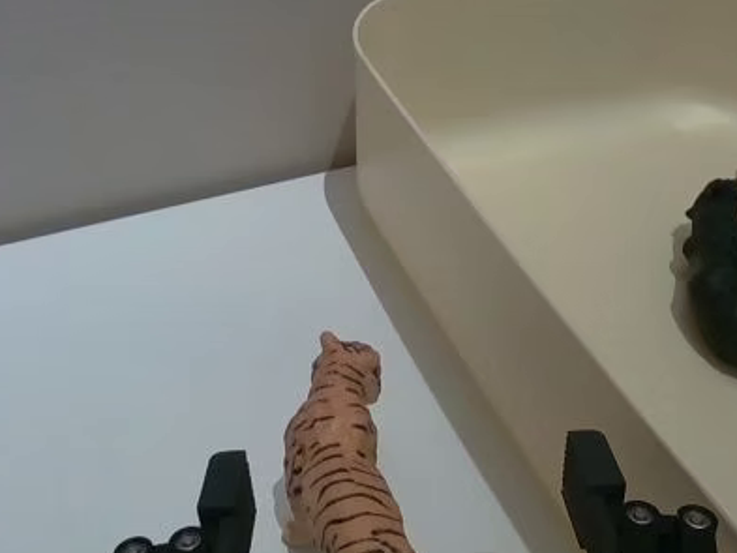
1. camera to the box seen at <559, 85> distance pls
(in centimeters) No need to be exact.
The depth is 35 cm.
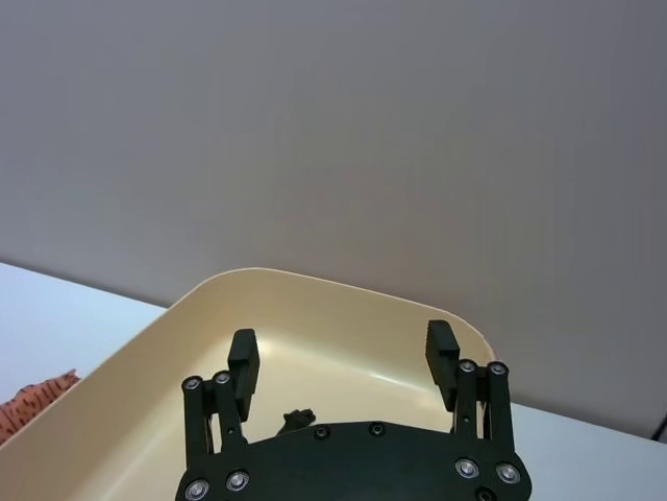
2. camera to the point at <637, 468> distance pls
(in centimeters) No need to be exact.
The depth is 31 cm.
